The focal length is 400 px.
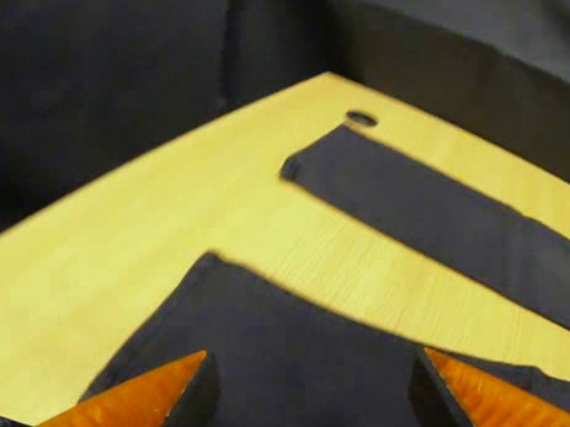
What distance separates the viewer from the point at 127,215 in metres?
0.327

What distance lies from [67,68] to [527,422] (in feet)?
2.780

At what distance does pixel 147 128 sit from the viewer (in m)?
0.801

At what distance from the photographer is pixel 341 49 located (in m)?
0.661

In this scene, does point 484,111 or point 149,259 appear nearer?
point 149,259

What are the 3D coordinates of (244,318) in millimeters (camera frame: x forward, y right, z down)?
(263, -29, 82)

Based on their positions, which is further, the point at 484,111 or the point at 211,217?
the point at 484,111

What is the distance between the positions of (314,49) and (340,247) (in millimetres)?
521

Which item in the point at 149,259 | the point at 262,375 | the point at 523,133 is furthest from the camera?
the point at 523,133

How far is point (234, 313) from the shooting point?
265mm

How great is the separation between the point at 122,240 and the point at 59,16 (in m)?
0.586

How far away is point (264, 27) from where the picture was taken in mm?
703

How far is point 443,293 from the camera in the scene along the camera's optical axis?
0.312 meters

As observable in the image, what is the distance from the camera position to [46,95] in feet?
2.171

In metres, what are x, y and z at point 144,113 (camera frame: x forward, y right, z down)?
(0.778, -0.303, -0.237)

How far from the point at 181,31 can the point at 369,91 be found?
39.7 centimetres

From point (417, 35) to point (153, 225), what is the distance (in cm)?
53.4

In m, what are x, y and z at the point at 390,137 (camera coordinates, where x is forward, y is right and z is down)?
(0.554, 0.155, -0.128)

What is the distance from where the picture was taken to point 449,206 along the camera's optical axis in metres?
0.422

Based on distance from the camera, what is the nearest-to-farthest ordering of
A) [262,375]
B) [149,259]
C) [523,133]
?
[262,375]
[149,259]
[523,133]

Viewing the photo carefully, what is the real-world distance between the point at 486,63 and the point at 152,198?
54.6 centimetres

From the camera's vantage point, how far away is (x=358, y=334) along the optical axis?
0.269 meters

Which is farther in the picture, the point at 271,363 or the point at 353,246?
the point at 353,246
